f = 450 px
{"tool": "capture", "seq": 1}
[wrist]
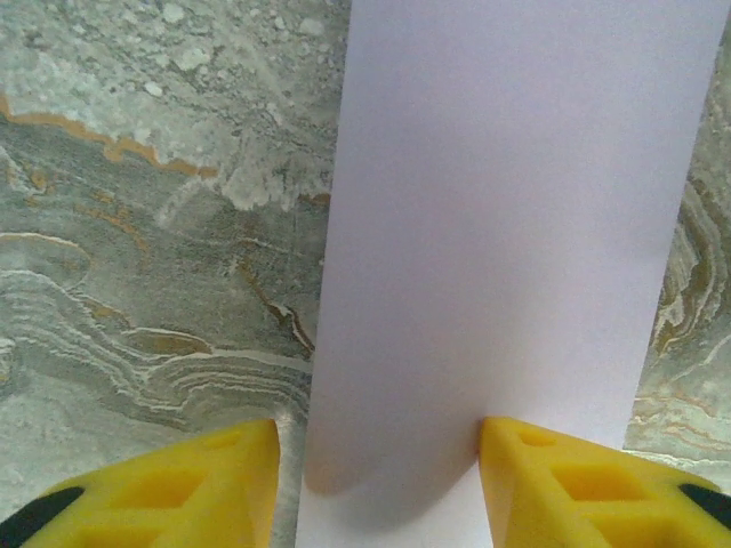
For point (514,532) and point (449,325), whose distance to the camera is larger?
Point (449,325) is deeper.
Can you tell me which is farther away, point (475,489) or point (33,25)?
My answer is point (475,489).
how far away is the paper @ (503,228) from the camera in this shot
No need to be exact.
Roughly 95 millimeters.
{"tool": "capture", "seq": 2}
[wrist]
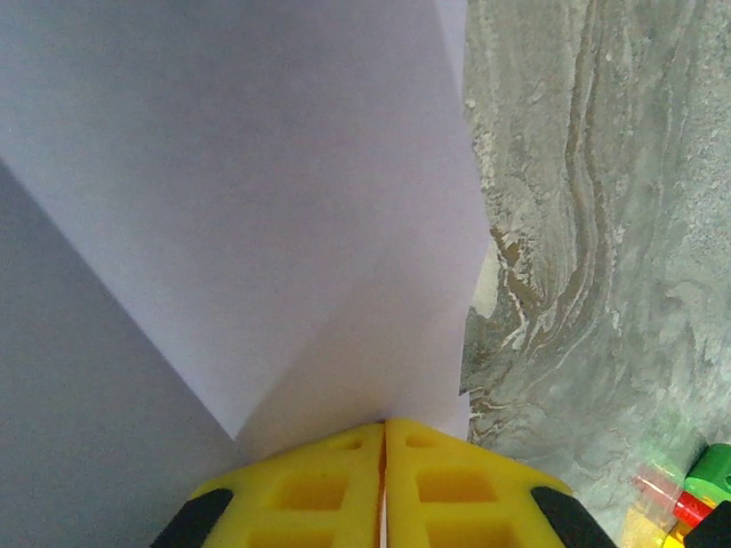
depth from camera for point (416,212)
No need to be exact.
Maybe 76 millimeters.
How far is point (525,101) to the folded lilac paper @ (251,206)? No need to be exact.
roughly 54 millimeters
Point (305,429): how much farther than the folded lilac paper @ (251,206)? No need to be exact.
I'd say 21 millimeters.
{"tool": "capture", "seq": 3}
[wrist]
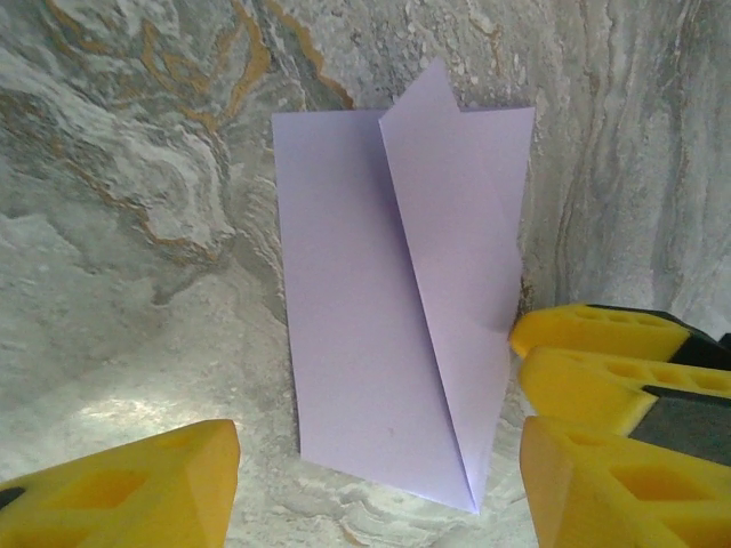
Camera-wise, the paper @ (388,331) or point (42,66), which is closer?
The nearer one is point (42,66).
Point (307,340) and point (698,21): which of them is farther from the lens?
Looks like point (698,21).
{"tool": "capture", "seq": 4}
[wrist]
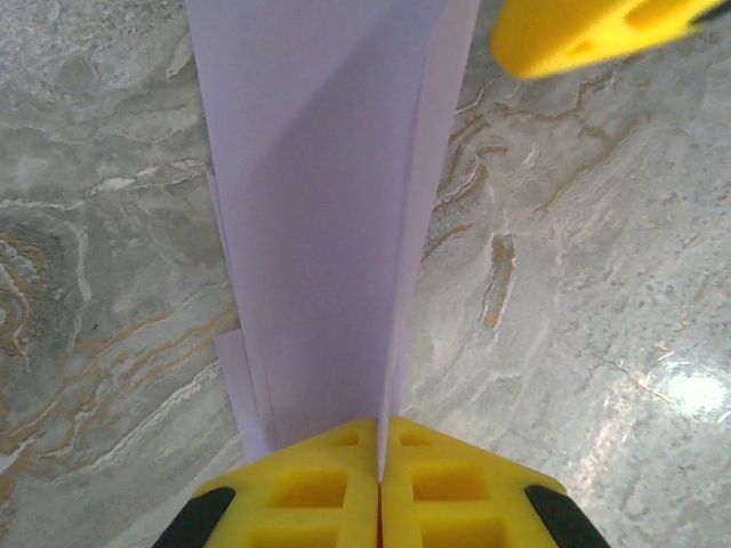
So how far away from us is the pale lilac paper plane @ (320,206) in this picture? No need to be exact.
110 millimeters or so.
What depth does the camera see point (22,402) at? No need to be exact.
Close to 96 millimeters.
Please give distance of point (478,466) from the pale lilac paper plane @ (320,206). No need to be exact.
Approximately 68 millimeters.
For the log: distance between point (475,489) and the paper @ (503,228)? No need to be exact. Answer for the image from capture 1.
Best guess: 60 millimeters.
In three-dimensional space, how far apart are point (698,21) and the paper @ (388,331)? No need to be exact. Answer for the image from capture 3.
My estimate is 208 millimeters.
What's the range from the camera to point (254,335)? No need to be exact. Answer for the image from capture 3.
The depth is 118 millimeters.
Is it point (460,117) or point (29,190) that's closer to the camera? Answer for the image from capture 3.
Point (29,190) sits closer.
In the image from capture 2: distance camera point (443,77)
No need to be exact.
Estimated at 69 millimeters.
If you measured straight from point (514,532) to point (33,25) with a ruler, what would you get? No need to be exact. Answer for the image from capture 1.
Around 116 millimeters, point to point.
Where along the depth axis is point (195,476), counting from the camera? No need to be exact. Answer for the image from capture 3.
Roughly 73 millimeters from the viewpoint.
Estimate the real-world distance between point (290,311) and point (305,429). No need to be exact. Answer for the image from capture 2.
They're about 24 millimeters apart.
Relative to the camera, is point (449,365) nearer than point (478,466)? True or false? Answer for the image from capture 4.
false
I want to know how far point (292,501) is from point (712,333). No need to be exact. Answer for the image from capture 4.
Best guess: 105 millimeters.
